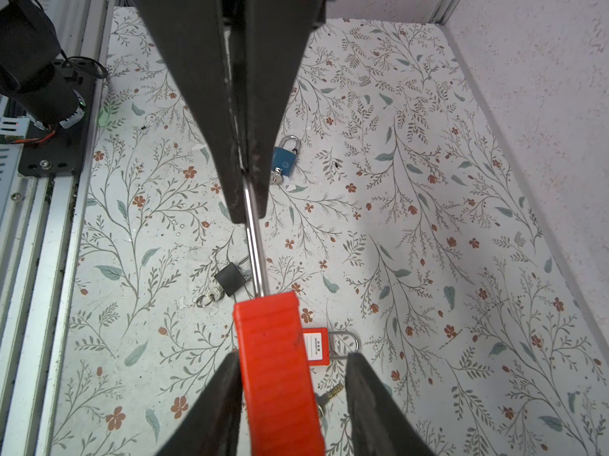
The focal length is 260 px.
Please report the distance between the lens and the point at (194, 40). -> 65 millimeters
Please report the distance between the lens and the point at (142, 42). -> 440 millimeters
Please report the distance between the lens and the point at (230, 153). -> 88 millimeters
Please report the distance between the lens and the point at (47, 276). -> 297 millimeters
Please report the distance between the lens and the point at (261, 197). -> 103 millimeters
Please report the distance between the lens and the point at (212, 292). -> 319 millimeters
